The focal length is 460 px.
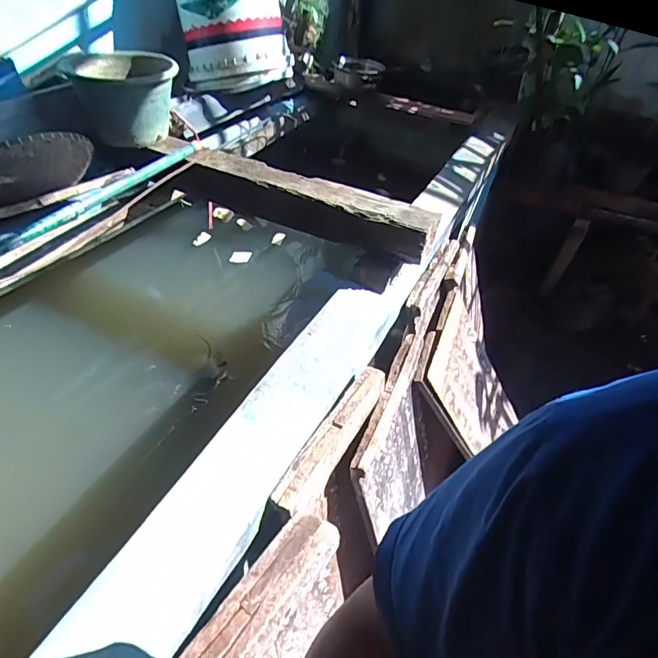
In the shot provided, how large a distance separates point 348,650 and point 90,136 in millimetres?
1142

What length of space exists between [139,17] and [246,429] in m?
1.103

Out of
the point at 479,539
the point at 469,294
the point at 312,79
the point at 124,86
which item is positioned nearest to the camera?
the point at 479,539

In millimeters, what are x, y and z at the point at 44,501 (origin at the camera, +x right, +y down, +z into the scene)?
(-953, 578, 1556)

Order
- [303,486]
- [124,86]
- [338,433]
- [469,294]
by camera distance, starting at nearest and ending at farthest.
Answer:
[303,486]
[338,433]
[124,86]
[469,294]

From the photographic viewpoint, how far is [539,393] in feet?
6.452

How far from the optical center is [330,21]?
5.570ft

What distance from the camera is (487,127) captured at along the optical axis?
1492mm

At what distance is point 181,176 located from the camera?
109.0 centimetres

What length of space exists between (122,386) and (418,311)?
3.305 ft

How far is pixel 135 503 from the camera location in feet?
3.066

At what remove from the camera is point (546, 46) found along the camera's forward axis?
1439 mm

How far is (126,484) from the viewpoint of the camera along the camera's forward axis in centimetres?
93.1

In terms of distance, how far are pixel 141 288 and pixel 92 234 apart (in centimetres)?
55.3

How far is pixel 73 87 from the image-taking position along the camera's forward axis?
976mm

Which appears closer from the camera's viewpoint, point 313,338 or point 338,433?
point 338,433

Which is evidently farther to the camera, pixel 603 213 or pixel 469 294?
pixel 603 213

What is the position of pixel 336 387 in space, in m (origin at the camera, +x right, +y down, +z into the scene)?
(0.013, 0.101, 0.793)

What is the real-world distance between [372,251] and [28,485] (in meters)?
1.398

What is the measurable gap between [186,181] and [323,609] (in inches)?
36.76

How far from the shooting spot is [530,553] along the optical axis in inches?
7.90

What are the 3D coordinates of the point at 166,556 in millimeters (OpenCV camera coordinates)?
(-201, 280, 571)

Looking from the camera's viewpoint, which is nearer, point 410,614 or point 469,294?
point 410,614
